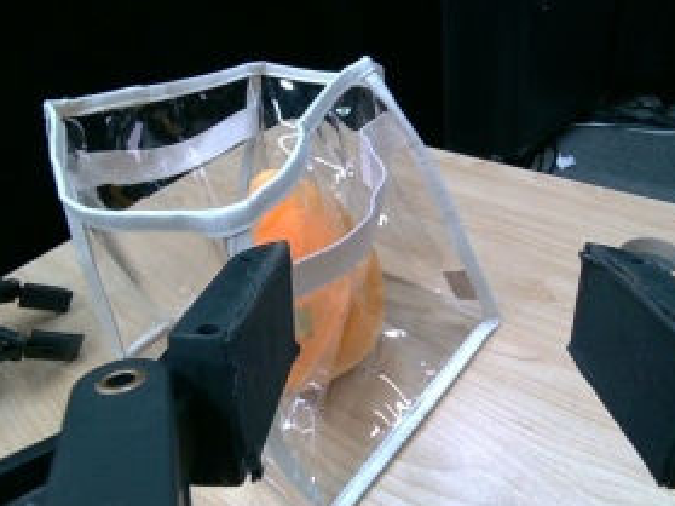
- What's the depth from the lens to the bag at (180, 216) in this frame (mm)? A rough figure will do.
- Maybe 202 mm.
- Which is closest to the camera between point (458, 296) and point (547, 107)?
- Point (458, 296), I think.
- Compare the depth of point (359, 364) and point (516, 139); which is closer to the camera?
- Point (359, 364) is nearer.
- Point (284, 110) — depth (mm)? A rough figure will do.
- About 470 mm.
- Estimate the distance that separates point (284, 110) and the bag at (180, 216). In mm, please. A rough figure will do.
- About 291 mm apart.
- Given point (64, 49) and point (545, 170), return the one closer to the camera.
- Point (64, 49) is nearer the lens.
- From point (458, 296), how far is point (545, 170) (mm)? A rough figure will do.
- 1443 mm or so.
